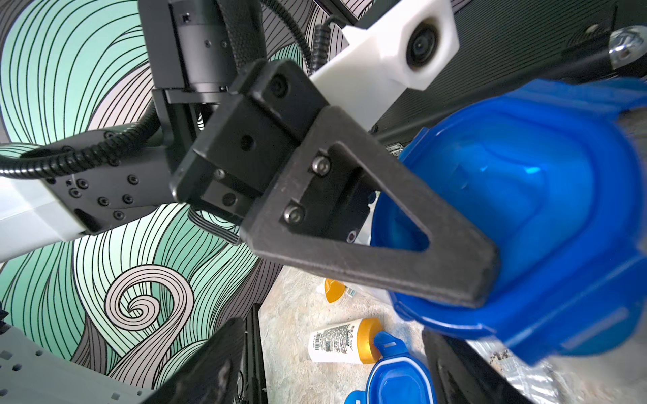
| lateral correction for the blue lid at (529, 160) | Right. |
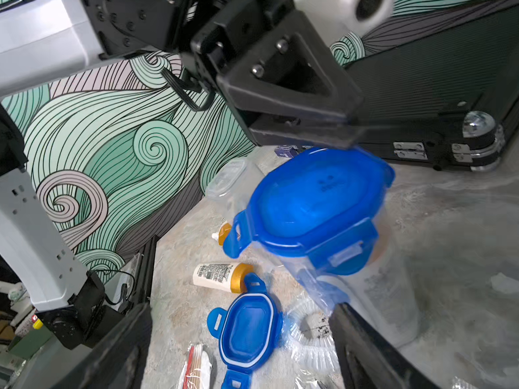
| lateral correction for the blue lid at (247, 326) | Right. |
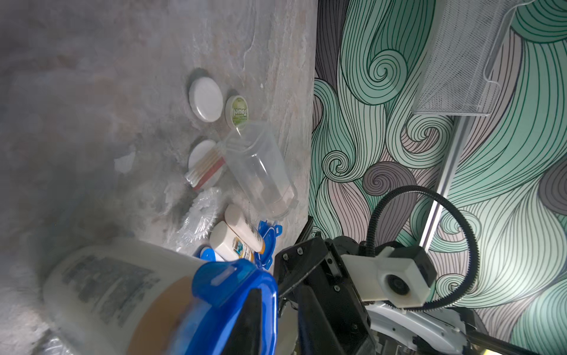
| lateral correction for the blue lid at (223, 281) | Left. |
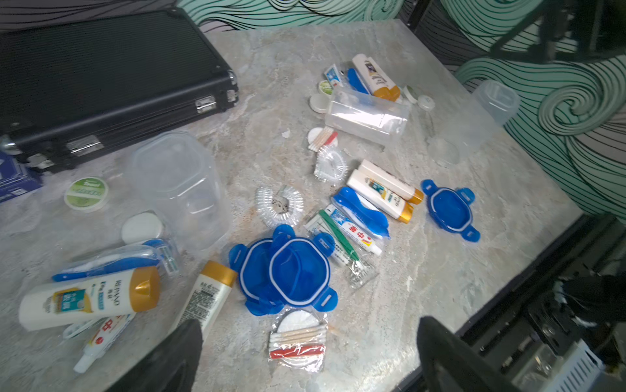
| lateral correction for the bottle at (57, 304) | Left. |
